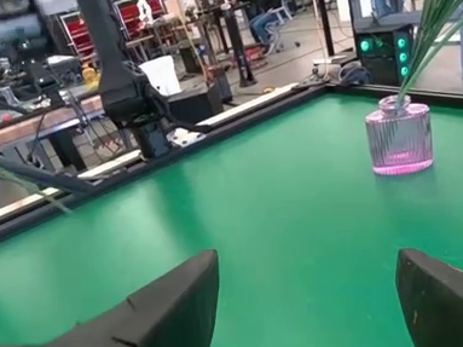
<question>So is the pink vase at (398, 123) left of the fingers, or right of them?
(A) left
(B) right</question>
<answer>(B) right</answer>
